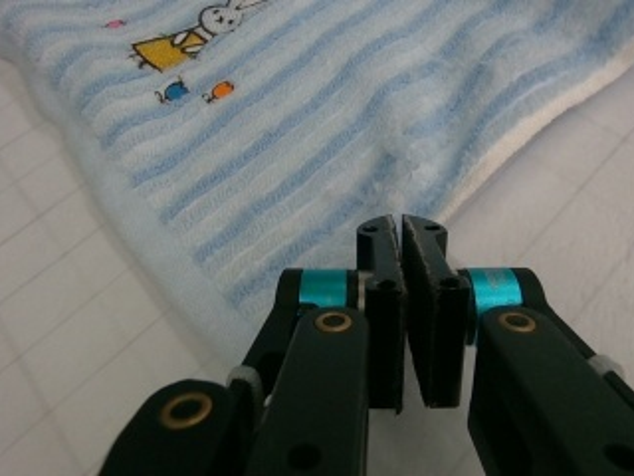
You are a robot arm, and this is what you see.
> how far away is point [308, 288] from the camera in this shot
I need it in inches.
Around 3.2 inches.
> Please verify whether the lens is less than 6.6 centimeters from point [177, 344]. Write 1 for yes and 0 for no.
0
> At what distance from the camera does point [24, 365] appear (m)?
Around 0.121 meters.
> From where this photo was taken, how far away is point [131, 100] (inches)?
Around 6.4 inches.
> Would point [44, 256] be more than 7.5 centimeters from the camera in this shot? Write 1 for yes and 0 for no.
1
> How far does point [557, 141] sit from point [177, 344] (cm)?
Around 12.4 centimeters.
